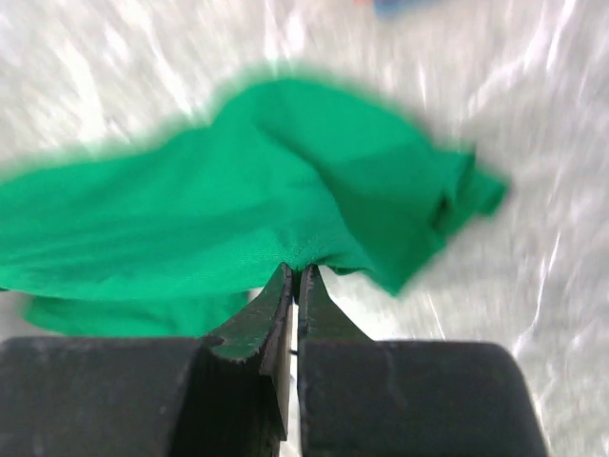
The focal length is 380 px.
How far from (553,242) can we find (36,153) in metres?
0.593

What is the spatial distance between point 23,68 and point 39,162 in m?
0.132

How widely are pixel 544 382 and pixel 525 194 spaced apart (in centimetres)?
14.7

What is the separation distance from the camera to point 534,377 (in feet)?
0.952

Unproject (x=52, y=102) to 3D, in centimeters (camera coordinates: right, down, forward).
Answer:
(-33.3, -16.0, 47.5)

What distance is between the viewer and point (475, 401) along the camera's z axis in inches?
1.19

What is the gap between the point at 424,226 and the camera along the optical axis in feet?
1.009

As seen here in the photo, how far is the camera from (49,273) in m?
0.394

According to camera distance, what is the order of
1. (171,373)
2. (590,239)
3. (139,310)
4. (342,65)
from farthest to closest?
(139,310)
(342,65)
(590,239)
(171,373)

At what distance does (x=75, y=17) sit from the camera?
461mm

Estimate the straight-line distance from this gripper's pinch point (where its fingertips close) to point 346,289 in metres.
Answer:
0.200

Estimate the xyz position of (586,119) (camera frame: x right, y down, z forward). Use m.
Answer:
(0.207, -0.081, 0.279)

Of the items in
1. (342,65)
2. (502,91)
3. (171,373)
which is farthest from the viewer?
(342,65)

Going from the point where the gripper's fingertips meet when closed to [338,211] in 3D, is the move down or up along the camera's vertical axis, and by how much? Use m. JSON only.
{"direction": "up", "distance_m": 0.031}

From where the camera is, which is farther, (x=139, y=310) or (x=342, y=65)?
(x=139, y=310)

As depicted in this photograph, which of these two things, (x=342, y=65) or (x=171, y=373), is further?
(x=342, y=65)

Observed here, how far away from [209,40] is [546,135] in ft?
1.096

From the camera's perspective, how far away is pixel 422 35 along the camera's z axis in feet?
1.048

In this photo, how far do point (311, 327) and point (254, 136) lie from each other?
0.303 m

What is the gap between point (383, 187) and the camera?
319mm

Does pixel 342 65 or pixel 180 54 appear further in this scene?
pixel 180 54

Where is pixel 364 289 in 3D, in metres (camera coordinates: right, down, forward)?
(0.047, 0.056, 0.336)

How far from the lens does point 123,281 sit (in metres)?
0.373

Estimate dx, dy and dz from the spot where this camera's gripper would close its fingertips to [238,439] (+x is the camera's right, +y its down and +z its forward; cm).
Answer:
(-0.5, 1.2, -9.6)

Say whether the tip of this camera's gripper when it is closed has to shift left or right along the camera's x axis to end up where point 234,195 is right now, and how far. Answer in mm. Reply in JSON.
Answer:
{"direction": "left", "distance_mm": 71}

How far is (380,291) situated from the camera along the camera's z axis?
1.087 feet

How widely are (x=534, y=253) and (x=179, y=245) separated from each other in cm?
31.9
